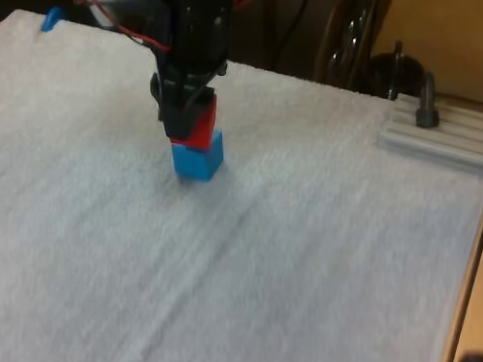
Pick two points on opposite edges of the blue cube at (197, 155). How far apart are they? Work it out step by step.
Physical size ≈ 5.1 cm
Edges: (172, 155), (222, 155)
Size in pixels = 222 − 172 = 50 px
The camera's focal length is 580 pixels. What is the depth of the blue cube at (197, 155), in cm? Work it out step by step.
Distance from the camera = focal length × physical size ÷ size in pixels = 580 × 5.1 ÷ 50 = 59.2 cm
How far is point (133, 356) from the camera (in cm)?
47.3
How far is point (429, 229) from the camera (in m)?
0.533
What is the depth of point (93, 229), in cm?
56.5
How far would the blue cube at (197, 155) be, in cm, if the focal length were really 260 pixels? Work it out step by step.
Distance from the camera = focal length × physical size ÷ size in pixels = 260 × 5.1 ÷ 50 = 26.5 cm
